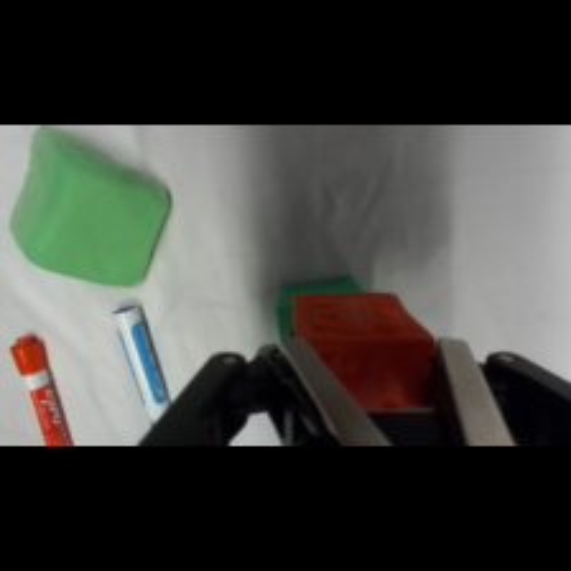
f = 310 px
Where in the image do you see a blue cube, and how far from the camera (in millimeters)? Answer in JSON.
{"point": null, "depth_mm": null}
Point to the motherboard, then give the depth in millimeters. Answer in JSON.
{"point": null, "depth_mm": null}
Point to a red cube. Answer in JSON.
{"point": [363, 345]}
